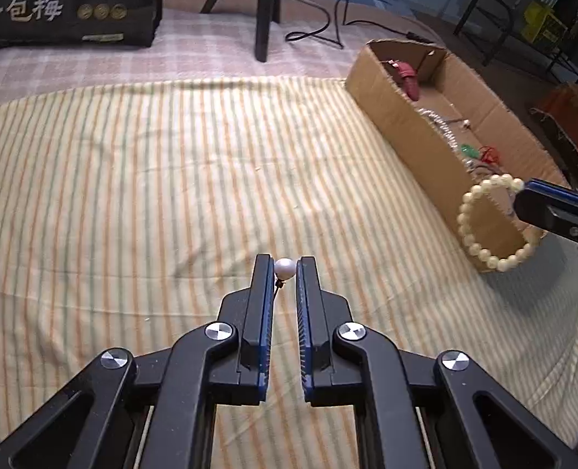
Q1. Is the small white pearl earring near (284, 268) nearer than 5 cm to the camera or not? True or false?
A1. False.

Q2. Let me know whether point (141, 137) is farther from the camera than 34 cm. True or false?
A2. False.

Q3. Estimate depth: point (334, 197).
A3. Approx. 26.6 cm.

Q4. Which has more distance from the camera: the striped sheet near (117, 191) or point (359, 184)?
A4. Point (359, 184).

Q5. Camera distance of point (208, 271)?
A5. Approx. 20.9 cm.

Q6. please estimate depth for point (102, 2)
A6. Approx. 23.9 cm.

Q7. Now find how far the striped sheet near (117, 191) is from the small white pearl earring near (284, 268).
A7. Approx. 15.3 cm.

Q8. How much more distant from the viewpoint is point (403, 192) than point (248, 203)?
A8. Approx. 5.0 cm.

